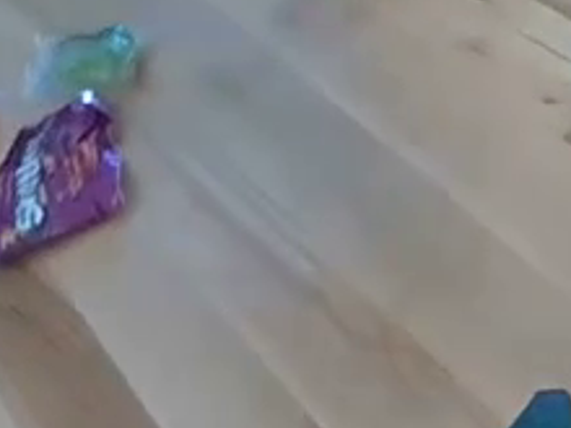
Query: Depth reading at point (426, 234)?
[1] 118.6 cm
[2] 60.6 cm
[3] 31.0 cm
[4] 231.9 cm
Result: [3] 31.0 cm
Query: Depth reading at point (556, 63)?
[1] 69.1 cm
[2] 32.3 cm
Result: [2] 32.3 cm
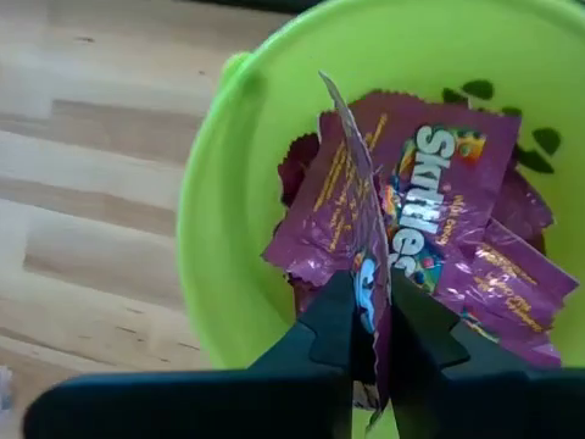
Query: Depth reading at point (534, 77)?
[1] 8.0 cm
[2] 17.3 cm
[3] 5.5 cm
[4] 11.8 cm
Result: [4] 11.8 cm
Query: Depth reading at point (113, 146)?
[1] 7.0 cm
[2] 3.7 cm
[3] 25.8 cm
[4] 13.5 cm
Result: [3] 25.8 cm
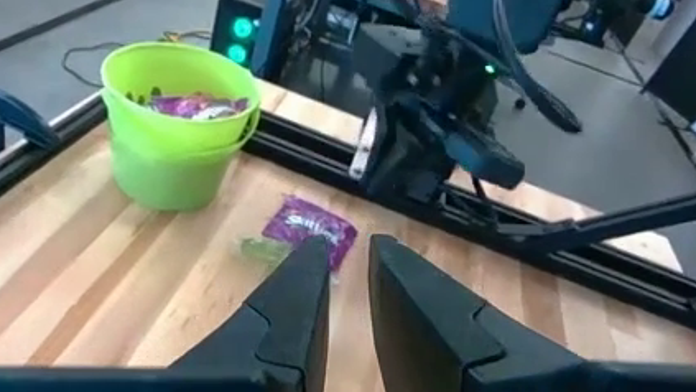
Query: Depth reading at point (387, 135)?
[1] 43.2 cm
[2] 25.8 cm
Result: [1] 43.2 cm
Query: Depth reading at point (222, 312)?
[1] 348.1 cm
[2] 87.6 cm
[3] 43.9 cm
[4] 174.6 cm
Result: [3] 43.9 cm
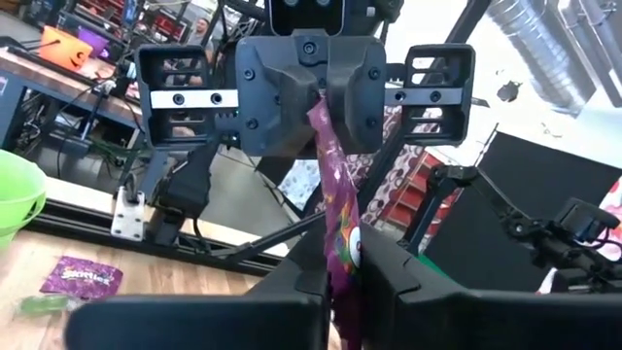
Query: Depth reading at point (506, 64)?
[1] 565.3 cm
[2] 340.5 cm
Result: [2] 340.5 cm
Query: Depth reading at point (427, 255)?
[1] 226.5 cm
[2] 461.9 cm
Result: [1] 226.5 cm
